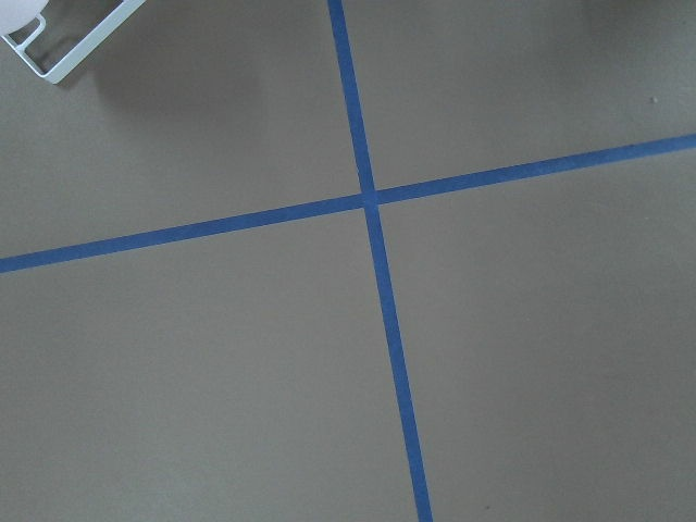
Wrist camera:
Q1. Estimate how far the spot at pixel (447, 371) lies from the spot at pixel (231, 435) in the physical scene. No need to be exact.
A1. 16cm.

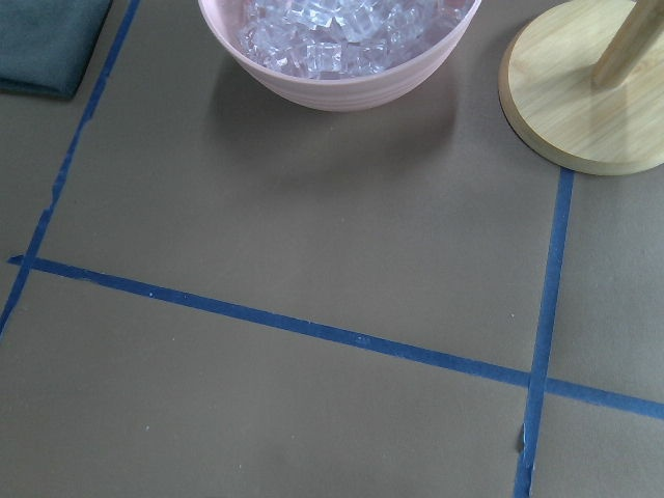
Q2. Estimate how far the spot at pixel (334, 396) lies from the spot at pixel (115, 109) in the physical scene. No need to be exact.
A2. 31cm.

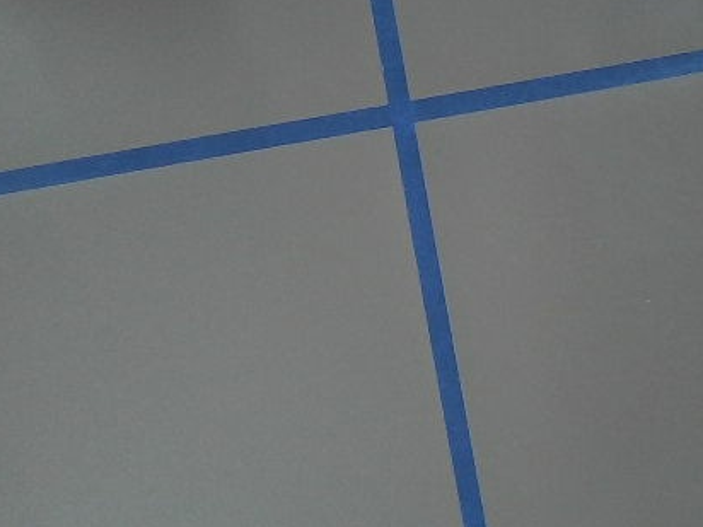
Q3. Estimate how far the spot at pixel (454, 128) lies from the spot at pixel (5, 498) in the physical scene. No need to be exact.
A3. 25cm.

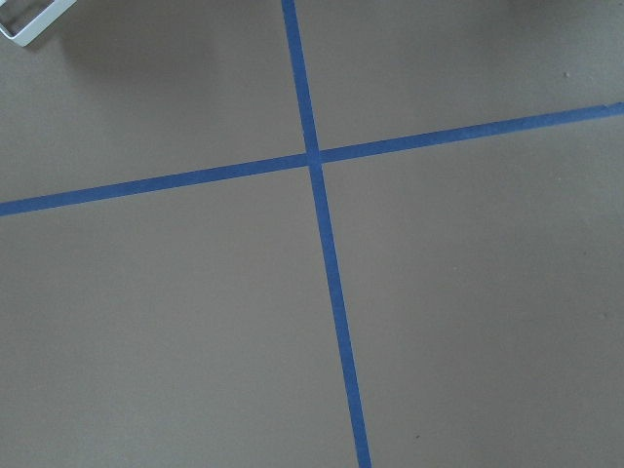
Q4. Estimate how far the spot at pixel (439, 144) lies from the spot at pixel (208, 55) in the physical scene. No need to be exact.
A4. 19cm.

